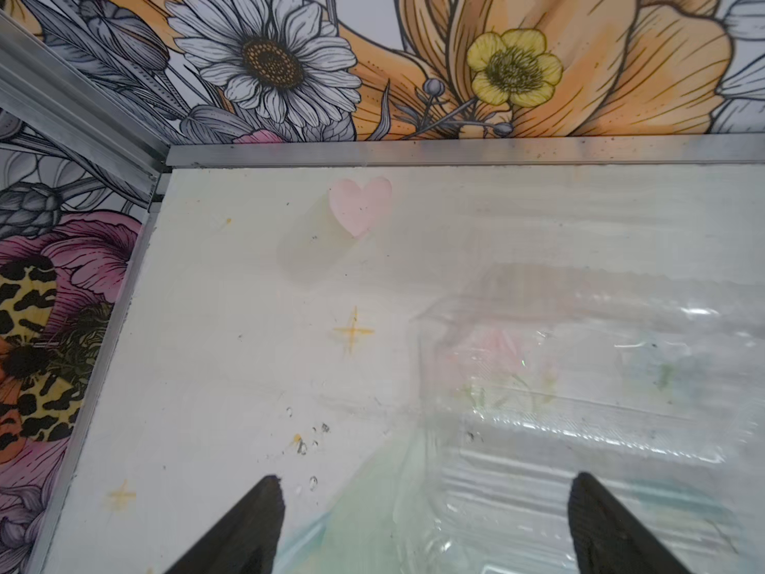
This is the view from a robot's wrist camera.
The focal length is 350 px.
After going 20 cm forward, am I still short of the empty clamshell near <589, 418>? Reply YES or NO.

NO.

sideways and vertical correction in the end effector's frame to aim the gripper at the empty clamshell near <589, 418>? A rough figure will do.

Right by 0.09 m and down by 0.06 m.

